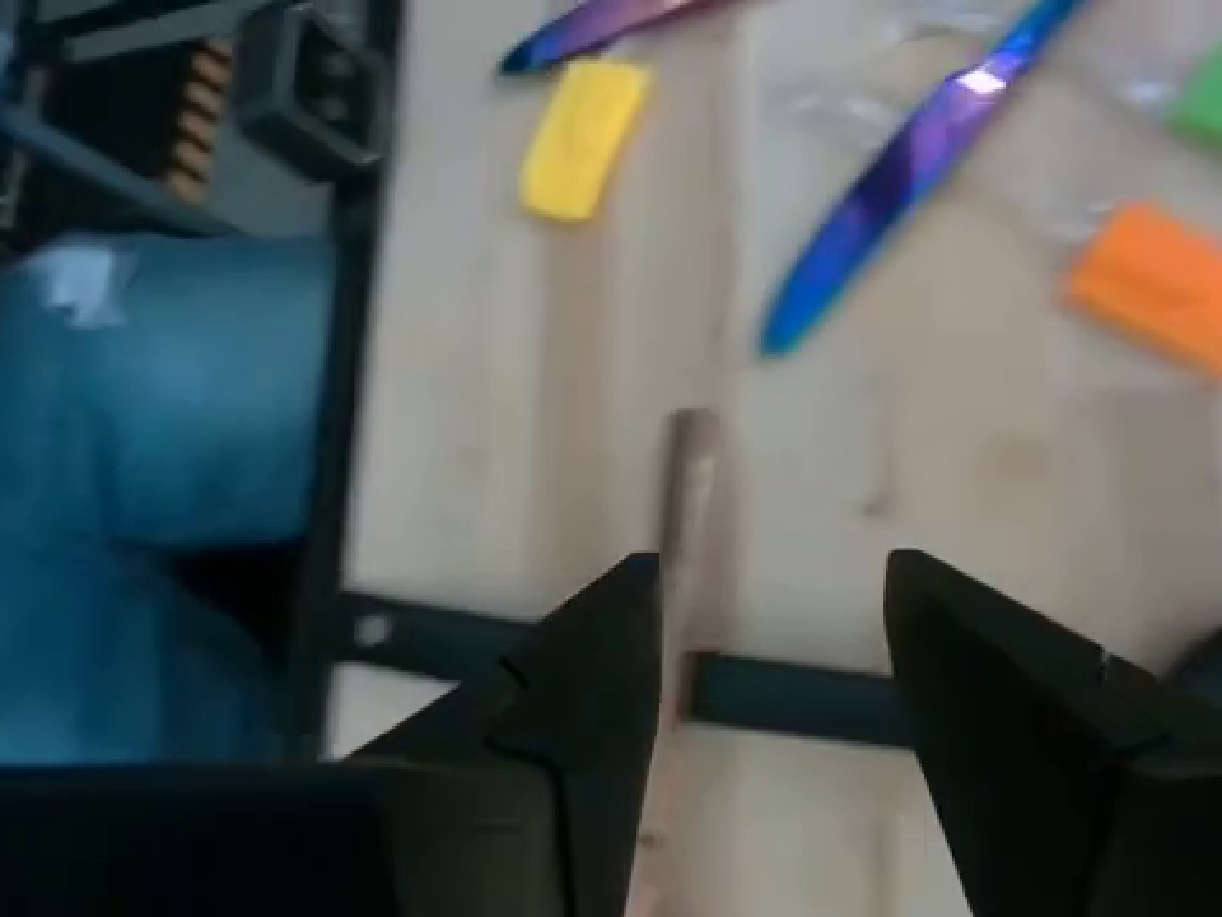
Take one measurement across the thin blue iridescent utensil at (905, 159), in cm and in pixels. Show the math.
Physical size ~ 2.1 cm
Endpoints: (886, 143), (936, 186)
Size in pixels = sqrt((936 - 886)**2 + (186 - 143)**2) = 66 px
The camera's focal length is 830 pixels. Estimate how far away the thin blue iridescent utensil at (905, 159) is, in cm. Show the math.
Depth = focal length * physical size / size in pixels = 830 * 2.1 / 66 = 26.4 cm
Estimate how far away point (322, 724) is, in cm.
27.7
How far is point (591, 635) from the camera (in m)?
0.080
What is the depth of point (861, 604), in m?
0.236
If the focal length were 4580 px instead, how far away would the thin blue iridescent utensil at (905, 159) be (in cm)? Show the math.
Depth = focal length * physical size / size in pixels = 4580 * 2.1 / 66 = 145.7 cm
